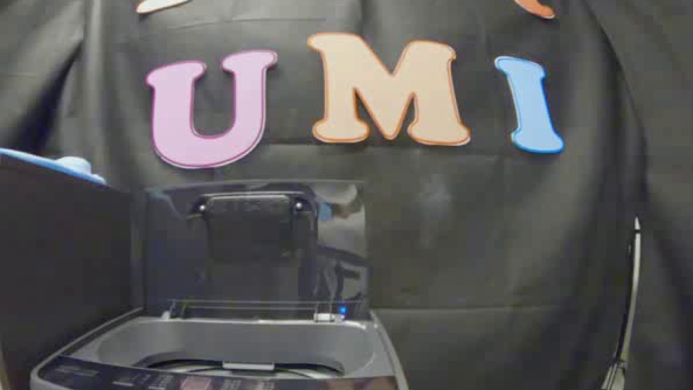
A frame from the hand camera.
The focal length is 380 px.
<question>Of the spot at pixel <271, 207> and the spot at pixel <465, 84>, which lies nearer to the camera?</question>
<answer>the spot at pixel <271, 207></answer>
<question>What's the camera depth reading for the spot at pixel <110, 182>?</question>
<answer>766 millimeters</answer>
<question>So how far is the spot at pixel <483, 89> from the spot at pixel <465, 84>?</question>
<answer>44 millimeters</answer>
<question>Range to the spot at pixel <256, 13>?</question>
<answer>818 millimeters</answer>
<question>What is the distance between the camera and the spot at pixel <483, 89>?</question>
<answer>824 millimeters</answer>
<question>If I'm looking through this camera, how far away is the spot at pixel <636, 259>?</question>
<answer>833 millimeters</answer>
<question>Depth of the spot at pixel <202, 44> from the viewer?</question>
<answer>800 millimeters</answer>
